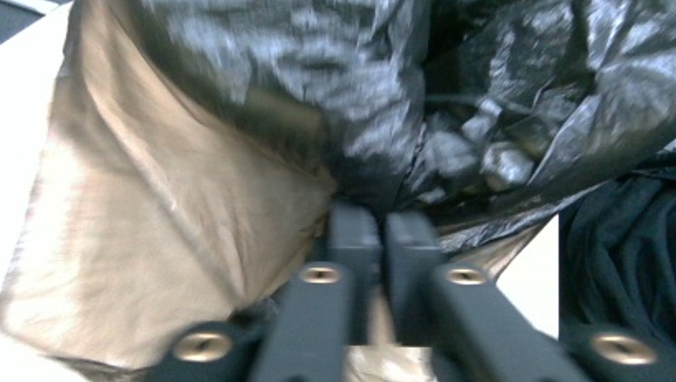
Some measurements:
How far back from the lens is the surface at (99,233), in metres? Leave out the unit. 0.261
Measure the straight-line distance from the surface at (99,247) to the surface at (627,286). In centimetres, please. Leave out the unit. 48.2
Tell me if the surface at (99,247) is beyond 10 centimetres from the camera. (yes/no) Yes.
